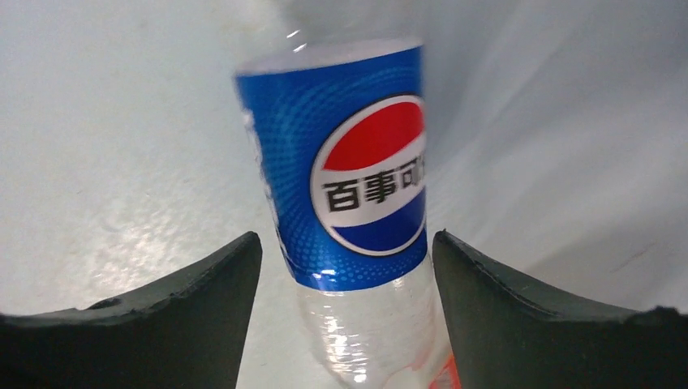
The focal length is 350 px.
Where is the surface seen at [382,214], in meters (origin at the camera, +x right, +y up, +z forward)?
(0.011, -0.006, 0.109)

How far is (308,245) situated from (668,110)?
0.170 metres

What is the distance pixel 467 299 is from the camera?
103 mm

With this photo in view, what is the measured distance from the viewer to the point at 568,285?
0.212 meters

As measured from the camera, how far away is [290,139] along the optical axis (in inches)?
3.86

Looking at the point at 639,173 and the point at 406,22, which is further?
the point at 639,173

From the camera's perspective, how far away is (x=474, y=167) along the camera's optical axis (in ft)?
0.541

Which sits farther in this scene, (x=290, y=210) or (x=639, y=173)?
(x=639, y=173)

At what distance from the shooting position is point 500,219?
0.182 m

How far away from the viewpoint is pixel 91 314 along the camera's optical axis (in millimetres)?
64

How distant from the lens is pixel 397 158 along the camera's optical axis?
0.341 ft

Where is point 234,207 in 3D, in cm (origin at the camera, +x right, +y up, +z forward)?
(-5.5, -0.6, 17.1)

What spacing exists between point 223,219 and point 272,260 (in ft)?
0.116

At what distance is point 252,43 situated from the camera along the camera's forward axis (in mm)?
131

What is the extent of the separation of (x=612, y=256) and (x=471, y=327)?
15.6 cm

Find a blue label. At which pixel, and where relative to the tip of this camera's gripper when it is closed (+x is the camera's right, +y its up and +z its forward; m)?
(349, 170), offset (0.001, 0.025, -0.048)

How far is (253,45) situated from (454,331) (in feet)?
0.413

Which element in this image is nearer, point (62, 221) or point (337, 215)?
point (337, 215)
